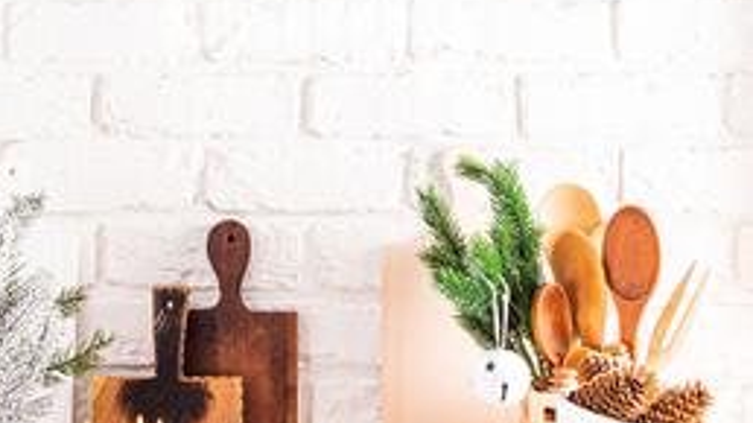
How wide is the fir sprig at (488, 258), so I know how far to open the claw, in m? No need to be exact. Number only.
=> 0.1
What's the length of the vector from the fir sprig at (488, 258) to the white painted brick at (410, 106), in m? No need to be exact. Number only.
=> 0.3
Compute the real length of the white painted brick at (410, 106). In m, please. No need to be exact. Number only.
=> 0.2
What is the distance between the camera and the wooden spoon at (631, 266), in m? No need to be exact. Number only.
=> 2.3
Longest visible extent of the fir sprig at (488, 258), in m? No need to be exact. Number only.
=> 0.2
